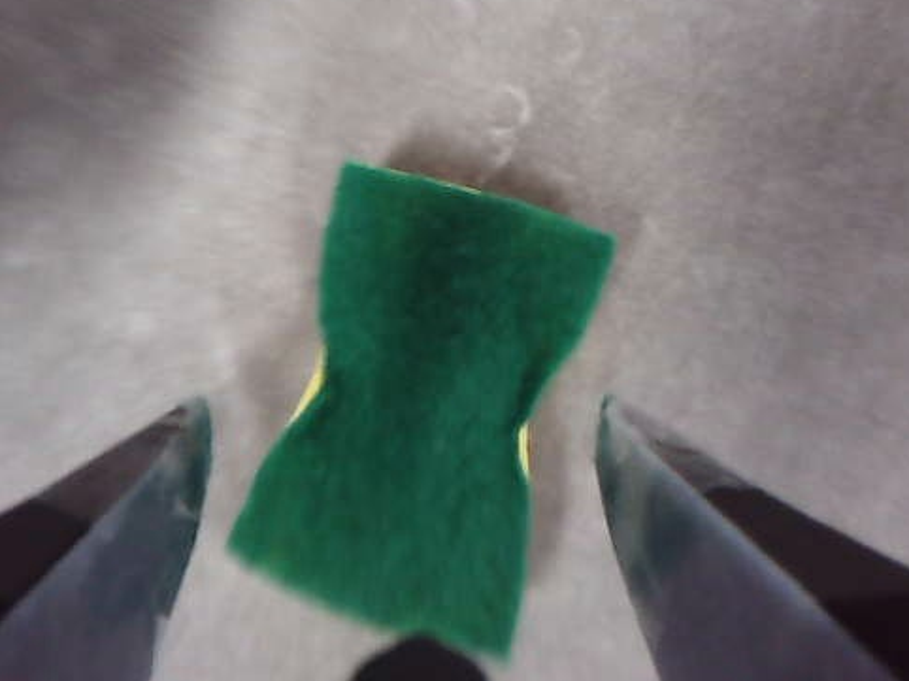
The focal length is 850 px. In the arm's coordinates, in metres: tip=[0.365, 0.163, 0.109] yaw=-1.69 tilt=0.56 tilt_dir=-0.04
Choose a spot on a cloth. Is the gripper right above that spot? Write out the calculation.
Cloth: pixel (429, 410)
Where the gripper would land: (415, 419)
Error right in the picture ≈ 0.003 m
Error up in the picture ≈ 0.002 m
Picture right, in the arm's axes = (cos(yaw), sin(yaw)) = (cos(-1.69), sin(-1.69)) = (-0.119, -0.993)
Picture up, in the arm's axes = (-sin(yaw), cos(yaw)) = (0.993, -0.119)
Move = error right × picture right + error up × picture up = 0.003 × (-0.119, -0.993) + 0.002 × (0.993, -0.119) = (0.002, -0.003) m
Goal = tip + move = (0.365, 0.163) + (0.002, -0.003) = (0.367, 0.160) m
Length of the move = √(0.002² + (-0.003)²) = 0.004 m
Lined up (within 0.02 m)? 0.004 < 0.02, so yes
